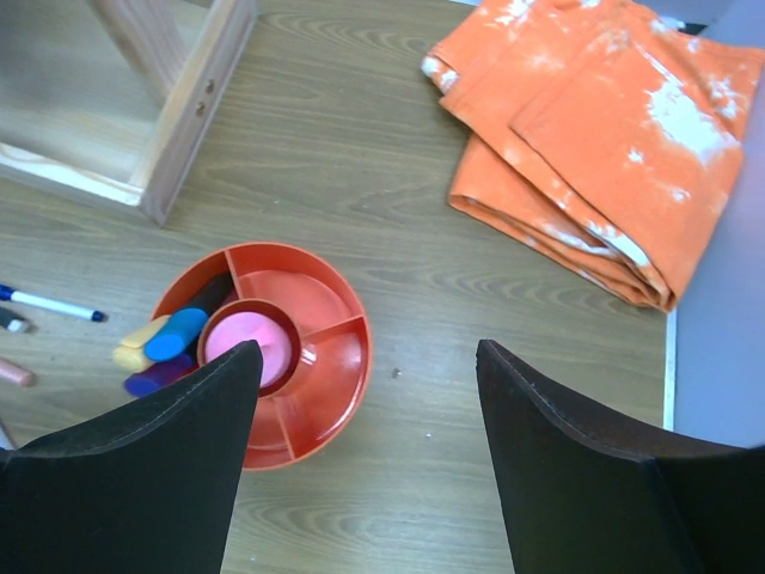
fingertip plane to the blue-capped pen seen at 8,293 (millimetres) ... 166
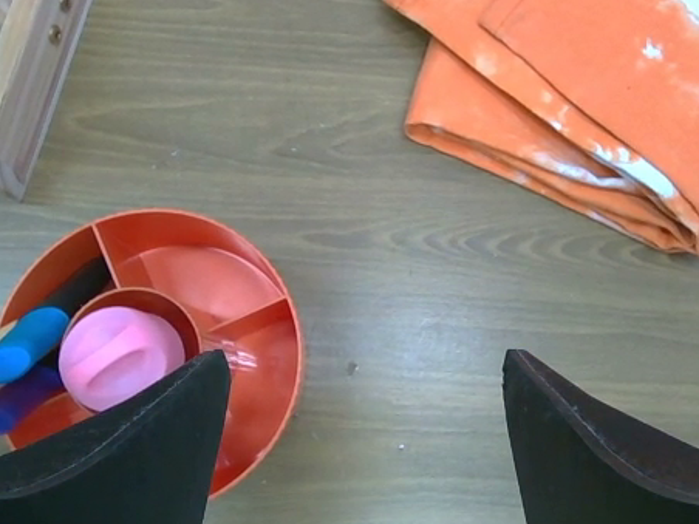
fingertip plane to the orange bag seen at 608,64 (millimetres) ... 290
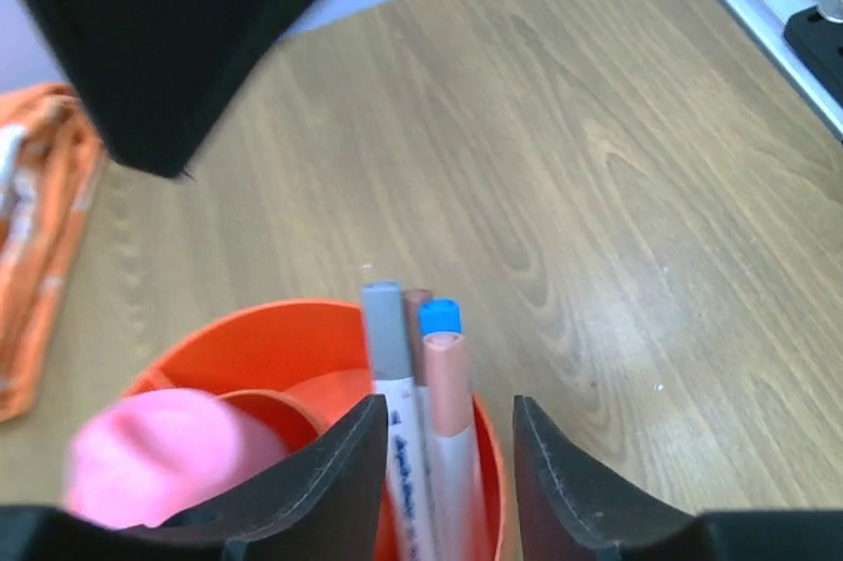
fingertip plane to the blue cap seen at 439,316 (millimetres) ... 35
